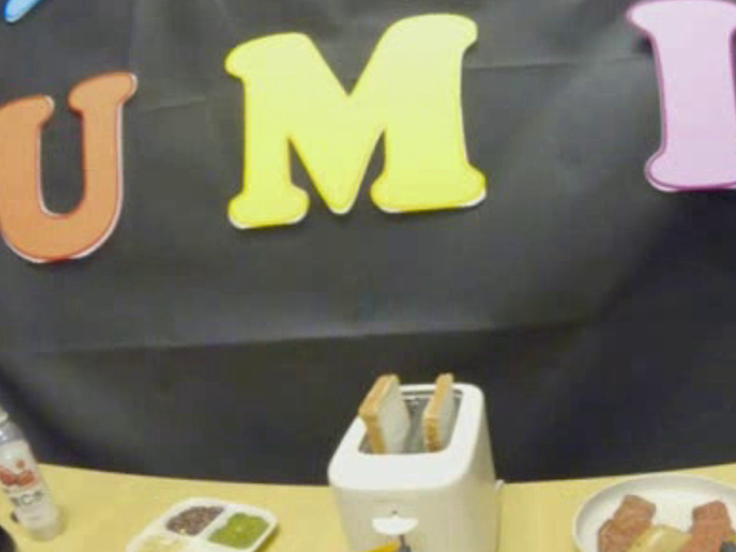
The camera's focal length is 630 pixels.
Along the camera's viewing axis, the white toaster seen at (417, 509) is 47 cm out.
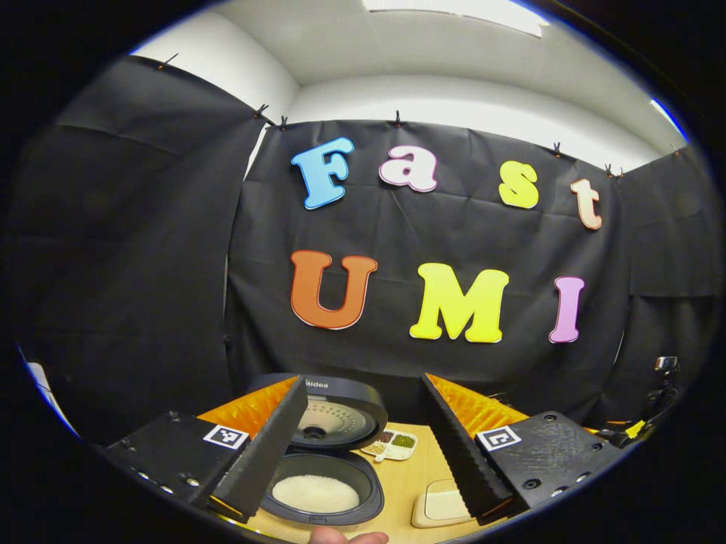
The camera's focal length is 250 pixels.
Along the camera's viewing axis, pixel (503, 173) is 74 cm out.
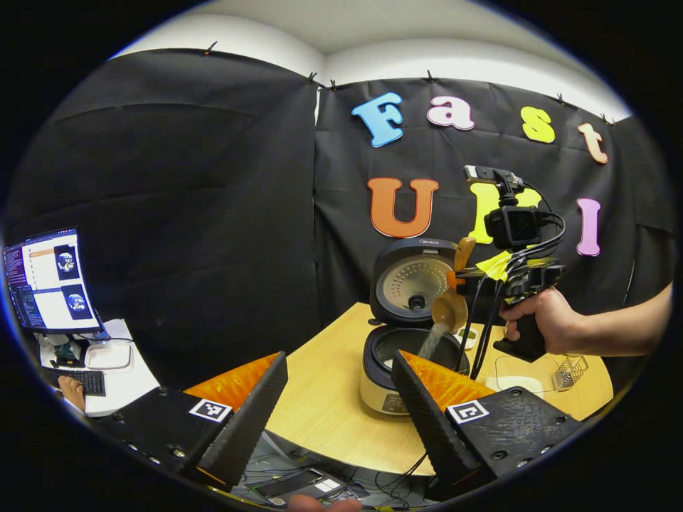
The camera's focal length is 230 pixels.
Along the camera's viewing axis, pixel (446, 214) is 86 cm out.
